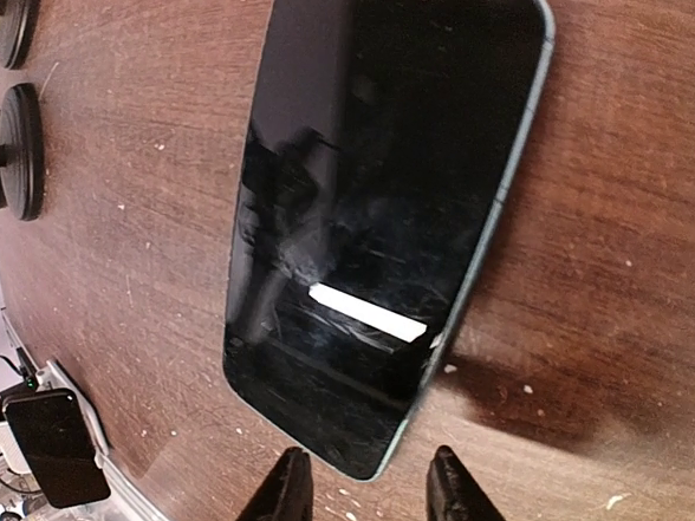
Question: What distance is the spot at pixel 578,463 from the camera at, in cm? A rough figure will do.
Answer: From the viewpoint of this photo, the spot at pixel 578,463 is 9 cm away.

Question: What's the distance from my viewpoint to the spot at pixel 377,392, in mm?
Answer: In this image, the depth of the spot at pixel 377,392 is roughly 105 mm.

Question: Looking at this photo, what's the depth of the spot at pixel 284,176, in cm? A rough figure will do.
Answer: The spot at pixel 284,176 has a depth from the camera of 10 cm.

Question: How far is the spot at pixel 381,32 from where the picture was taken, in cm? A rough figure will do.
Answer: Relative to the camera, the spot at pixel 381,32 sits at a depth of 8 cm.

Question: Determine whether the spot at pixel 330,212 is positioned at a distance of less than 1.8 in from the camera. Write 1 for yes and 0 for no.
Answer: 0

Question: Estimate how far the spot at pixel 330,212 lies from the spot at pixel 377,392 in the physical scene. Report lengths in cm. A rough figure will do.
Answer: The distance separating the spot at pixel 377,392 and the spot at pixel 330,212 is roughly 5 cm.

